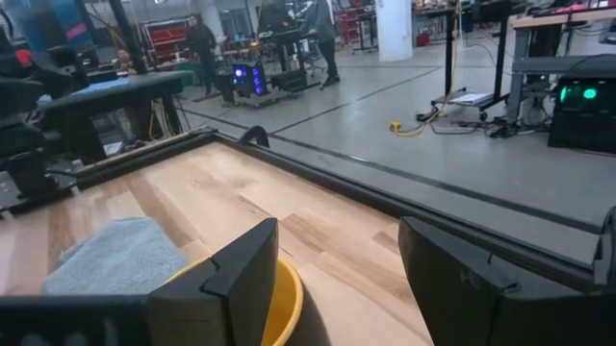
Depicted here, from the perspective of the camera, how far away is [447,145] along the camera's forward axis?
2643 millimetres

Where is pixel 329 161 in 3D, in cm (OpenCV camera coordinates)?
(18.9, -11.1, 275.2)

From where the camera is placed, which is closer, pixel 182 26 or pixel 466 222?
pixel 466 222

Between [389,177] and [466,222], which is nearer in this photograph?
[466,222]

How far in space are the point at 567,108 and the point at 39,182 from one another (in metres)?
2.79

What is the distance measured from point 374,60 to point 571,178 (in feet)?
16.38

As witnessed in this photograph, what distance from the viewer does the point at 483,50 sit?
16.629 feet

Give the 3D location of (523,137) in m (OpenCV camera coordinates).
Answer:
(1.746, -0.298, 2.512)

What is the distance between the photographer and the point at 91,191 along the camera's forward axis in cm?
62.1

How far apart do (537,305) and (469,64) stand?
5.22 m

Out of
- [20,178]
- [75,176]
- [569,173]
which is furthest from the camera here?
[569,173]

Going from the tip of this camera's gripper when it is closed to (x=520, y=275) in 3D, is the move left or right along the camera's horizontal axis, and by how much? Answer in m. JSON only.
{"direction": "right", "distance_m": 0.033}

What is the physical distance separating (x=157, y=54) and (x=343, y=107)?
3158 millimetres

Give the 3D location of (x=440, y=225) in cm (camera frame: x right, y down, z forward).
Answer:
(14.4, 5.5, 33.8)

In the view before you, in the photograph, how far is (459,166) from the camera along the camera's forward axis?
2.29 meters

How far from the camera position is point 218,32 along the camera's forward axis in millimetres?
5041

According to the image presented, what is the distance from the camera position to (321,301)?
28.3cm

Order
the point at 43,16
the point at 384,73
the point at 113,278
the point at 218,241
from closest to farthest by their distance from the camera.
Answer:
1. the point at 113,278
2. the point at 218,241
3. the point at 43,16
4. the point at 384,73

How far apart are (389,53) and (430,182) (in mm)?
4276

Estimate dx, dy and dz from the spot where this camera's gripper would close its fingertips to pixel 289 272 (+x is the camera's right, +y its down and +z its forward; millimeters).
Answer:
(-21, 35, 62)

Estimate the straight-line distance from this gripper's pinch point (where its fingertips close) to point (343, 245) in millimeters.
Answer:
249

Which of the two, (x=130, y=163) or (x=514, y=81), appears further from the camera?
(x=514, y=81)

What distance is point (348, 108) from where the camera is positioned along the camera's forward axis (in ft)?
13.48

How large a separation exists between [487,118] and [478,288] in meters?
3.34

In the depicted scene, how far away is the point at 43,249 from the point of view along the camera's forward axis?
17.63 inches

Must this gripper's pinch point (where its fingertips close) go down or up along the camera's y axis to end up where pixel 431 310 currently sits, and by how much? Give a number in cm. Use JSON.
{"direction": "down", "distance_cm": 1.9}

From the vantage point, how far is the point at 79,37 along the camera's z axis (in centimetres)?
83.3
